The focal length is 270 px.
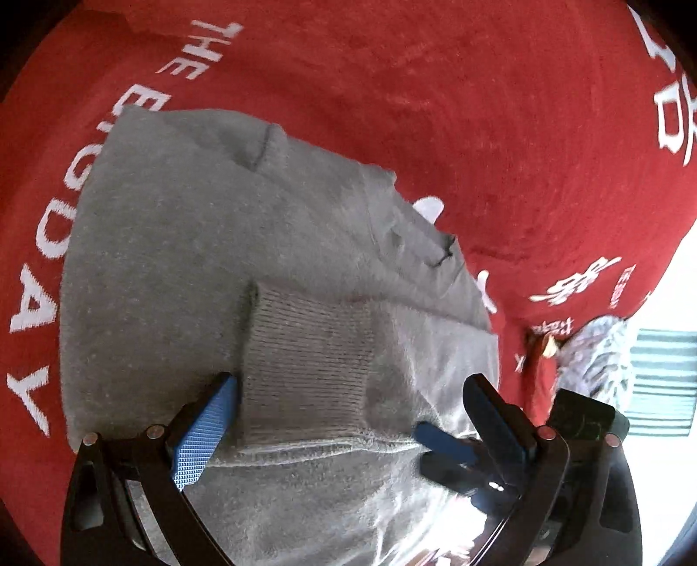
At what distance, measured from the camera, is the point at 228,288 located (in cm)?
11.8

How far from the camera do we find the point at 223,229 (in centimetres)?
11.6

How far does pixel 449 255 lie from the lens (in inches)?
11.38

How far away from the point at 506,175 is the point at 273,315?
0.211 metres

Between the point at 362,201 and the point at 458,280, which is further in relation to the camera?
the point at 458,280

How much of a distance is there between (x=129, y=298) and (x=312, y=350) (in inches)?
3.64

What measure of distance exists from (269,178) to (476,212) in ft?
0.687

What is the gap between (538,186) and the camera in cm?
18.1

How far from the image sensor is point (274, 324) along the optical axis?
0.419 ft

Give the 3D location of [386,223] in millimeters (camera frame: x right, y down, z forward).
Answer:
(29, -59, 208)

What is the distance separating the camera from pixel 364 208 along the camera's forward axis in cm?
18.7

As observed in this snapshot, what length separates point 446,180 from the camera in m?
0.214

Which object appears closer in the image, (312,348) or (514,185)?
(312,348)

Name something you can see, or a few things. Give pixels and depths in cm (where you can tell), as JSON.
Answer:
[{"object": "small grey knit sweater", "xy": [183, 261], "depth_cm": 10.2}, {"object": "red cloth", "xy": [479, 109], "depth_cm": 13.0}, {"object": "patterned grey garment", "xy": [597, 356]}]

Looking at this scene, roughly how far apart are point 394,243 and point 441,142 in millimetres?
92

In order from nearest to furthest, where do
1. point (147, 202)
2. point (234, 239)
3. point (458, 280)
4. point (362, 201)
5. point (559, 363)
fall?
1. point (147, 202)
2. point (234, 239)
3. point (362, 201)
4. point (458, 280)
5. point (559, 363)

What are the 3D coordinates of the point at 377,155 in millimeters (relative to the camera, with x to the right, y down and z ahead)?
(23, -119, 200)

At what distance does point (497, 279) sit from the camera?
380mm
